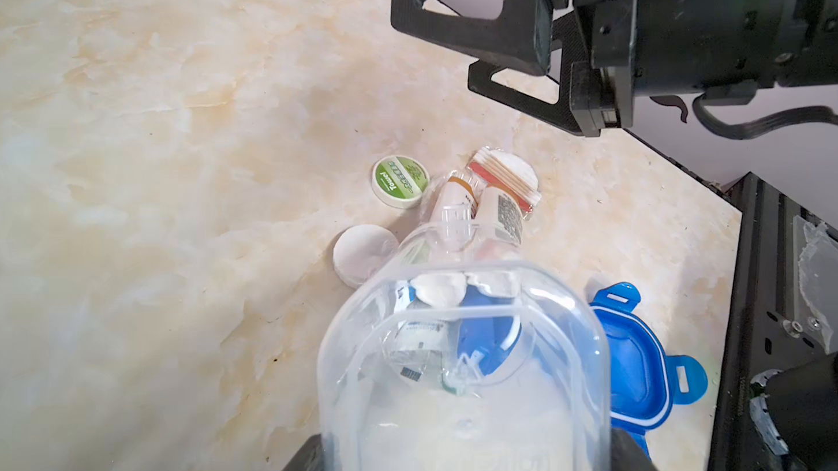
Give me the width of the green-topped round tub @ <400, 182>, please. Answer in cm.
4.5
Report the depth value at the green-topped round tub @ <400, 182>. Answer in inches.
12.3
